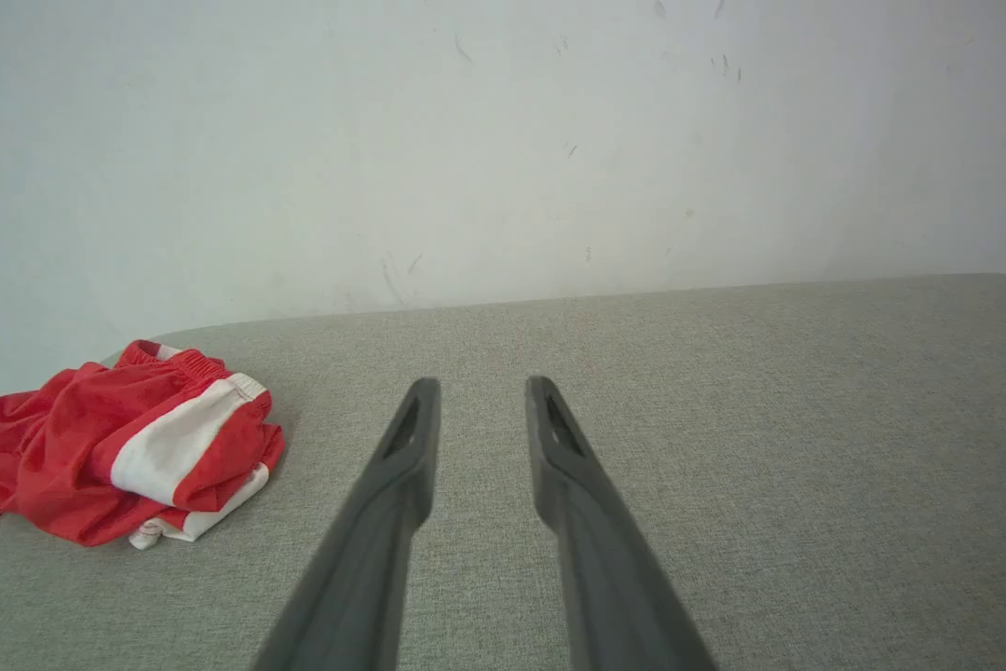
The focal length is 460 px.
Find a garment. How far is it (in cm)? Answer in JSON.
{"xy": [106, 453], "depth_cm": 23.6}
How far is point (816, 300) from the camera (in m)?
0.441
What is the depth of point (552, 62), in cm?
47.9
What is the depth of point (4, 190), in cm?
51.9
